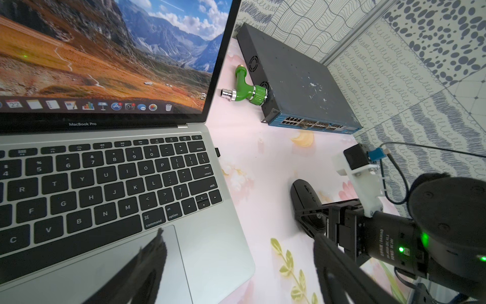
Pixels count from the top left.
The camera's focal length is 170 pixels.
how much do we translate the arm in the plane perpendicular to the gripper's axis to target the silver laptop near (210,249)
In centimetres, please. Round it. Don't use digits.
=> Left by four centimetres, down by eleven centimetres
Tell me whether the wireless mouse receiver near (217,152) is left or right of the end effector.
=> Left
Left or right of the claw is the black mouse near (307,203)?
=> Right
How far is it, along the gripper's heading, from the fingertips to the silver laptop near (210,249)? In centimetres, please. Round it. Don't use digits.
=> Seven centimetres
